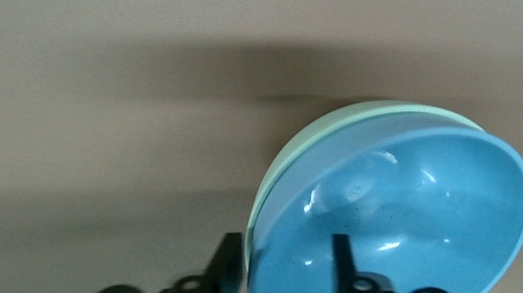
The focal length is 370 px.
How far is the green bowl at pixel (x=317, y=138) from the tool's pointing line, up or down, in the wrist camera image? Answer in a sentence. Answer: Move 5.0cm up.
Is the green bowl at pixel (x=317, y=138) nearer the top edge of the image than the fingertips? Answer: Yes.
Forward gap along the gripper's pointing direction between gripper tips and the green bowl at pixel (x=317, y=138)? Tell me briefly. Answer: Looks like 1.6cm.
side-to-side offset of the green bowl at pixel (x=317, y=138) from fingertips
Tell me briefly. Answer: Maybe 1.4cm to the right.
